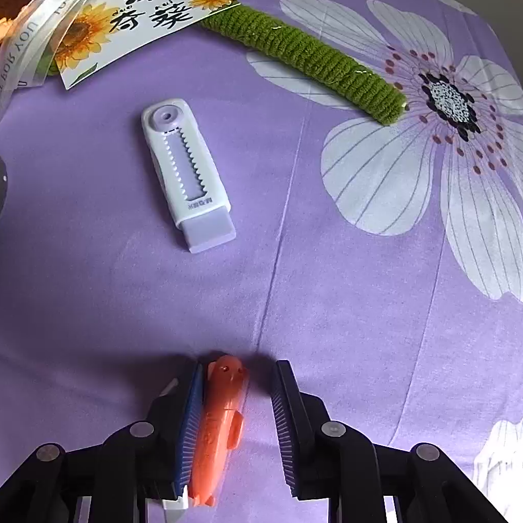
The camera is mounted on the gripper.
The orange eraser seen at (218, 440) lies at a distance from the white retractable eraser seen at (185, 174) of about 0.11 m.
Along the camera's viewing axis, the orange eraser seen at (218, 440) is 0.11 m out.
